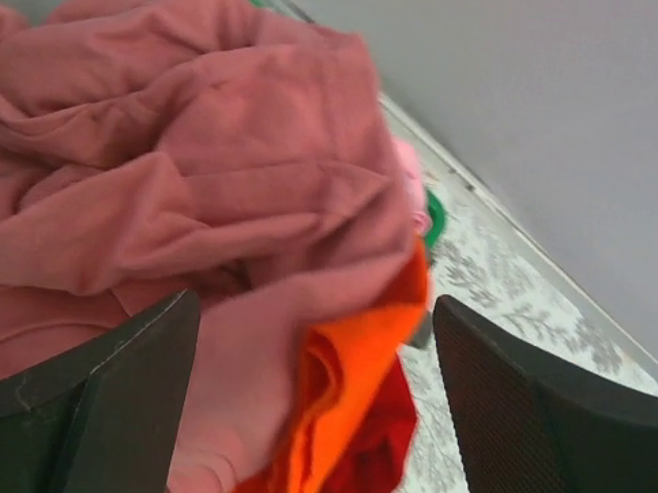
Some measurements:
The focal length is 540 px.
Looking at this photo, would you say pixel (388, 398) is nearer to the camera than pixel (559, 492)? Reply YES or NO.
NO

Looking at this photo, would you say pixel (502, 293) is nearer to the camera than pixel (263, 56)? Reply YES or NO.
NO

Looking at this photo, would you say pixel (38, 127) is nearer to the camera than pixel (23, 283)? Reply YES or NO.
NO

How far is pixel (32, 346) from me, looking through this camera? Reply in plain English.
The depth of pixel (32, 346) is 215 millimeters.

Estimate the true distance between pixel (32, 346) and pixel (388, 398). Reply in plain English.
The real-world distance between pixel (32, 346) and pixel (388, 398) is approximately 156 millimeters.

